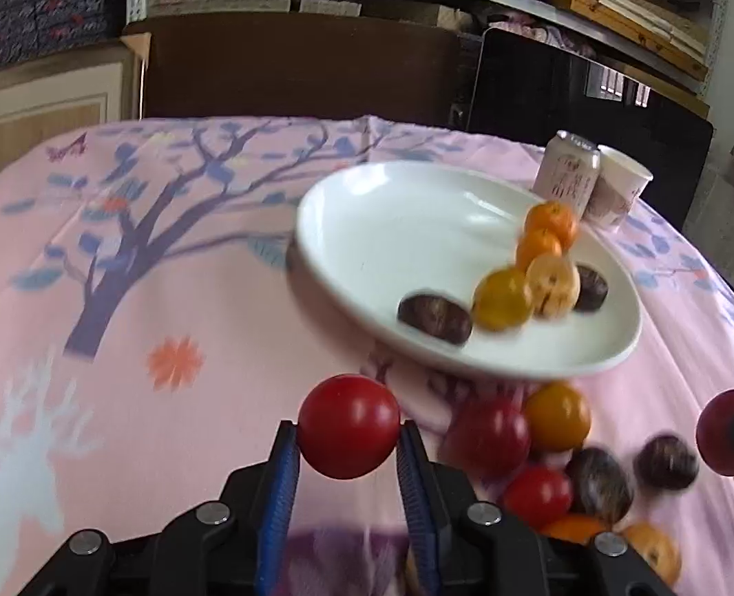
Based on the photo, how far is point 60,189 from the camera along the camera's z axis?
1.088 feet

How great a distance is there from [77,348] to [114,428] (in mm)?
63

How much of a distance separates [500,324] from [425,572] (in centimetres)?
19.5

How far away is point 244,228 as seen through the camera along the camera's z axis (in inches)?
12.09

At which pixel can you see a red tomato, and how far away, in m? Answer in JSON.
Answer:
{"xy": [350, 426], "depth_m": 0.106}

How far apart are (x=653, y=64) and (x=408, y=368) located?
151.6 centimetres

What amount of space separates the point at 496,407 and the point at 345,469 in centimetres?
8.9

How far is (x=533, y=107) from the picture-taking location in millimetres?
1024

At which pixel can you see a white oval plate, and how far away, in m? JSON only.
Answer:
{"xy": [408, 221], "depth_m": 0.345}

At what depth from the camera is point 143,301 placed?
23.5cm

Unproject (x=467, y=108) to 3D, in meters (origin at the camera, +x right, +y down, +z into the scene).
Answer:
(0.286, -0.539, 1.094)

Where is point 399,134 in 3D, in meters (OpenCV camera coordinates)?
(0.044, -0.219, 0.536)

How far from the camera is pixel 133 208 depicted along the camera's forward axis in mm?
314

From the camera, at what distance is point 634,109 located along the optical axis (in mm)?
1031

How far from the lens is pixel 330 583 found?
0.443 feet

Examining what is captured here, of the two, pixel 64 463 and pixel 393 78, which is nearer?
pixel 64 463

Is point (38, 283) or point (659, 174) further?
point (659, 174)

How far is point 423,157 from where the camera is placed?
0.482 metres

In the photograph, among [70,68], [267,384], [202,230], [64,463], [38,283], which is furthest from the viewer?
[70,68]
